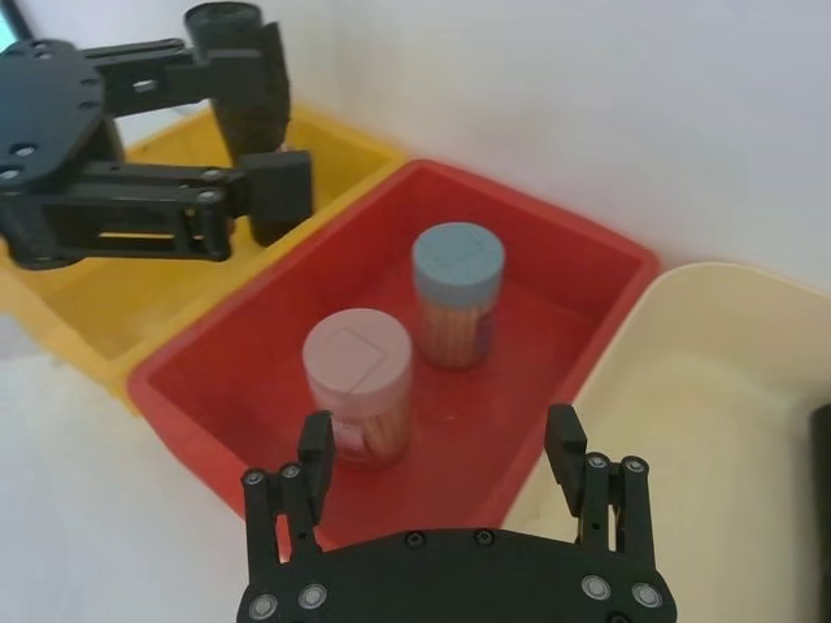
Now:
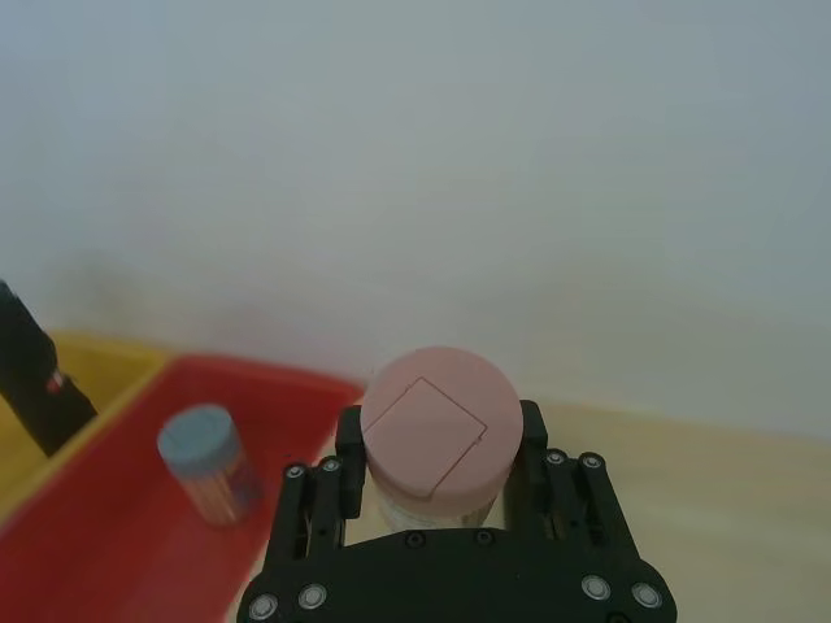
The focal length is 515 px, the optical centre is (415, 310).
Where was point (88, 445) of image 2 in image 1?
[321, 234]
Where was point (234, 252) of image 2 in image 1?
[555, 28]
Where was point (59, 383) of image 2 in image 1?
[284, 155]
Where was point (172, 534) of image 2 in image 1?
hidden
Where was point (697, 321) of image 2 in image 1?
out of view
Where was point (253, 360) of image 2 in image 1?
[506, 186]
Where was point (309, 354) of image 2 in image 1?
[590, 196]
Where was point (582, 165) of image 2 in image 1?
out of view
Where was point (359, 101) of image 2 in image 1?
out of view
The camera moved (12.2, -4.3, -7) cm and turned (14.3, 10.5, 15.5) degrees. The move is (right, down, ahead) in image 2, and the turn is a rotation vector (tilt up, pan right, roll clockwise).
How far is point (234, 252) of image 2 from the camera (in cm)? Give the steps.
Same point in image 1: (555, 28)
Lens distortion: small
Corrected for the turn = (555, 28) rotated by (-14.3, -10.5, -15.5) degrees = (395, 169)
Disparity in x = 395 - 234 = 161 px
Pixels from centre = 395 - 415 = -20 px
Depth = (focal length * move right - pixels from centre * move ahead) / disparity = (515 * 12.2 - (-20) * (-7)) / 161 = (6283 - 140) / 161 = 6143 / 161 = 38.2 cm
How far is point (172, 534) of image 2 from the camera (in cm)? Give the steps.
Same point in image 1: hidden, so can't triangulate
Estimated depth ≈ 37.7 cm
